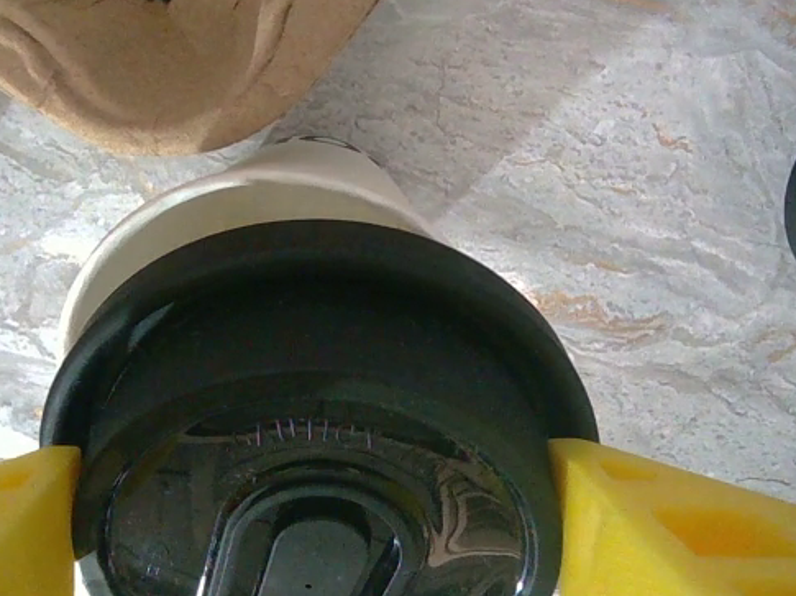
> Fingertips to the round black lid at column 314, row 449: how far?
~1.4 centimetres
